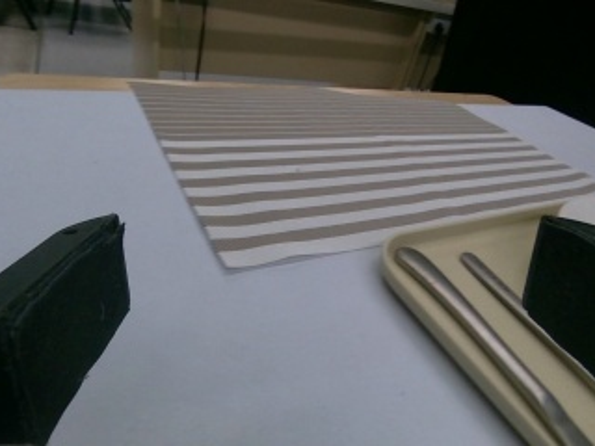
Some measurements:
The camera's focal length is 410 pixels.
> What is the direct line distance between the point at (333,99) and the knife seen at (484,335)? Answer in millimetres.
355 millimetres
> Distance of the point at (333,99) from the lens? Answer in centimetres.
49.2 centimetres
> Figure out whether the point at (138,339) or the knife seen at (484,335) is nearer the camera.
the point at (138,339)
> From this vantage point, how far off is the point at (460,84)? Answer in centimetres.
163.2 centimetres
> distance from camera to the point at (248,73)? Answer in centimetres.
158.4 centimetres
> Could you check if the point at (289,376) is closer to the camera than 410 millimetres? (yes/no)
yes
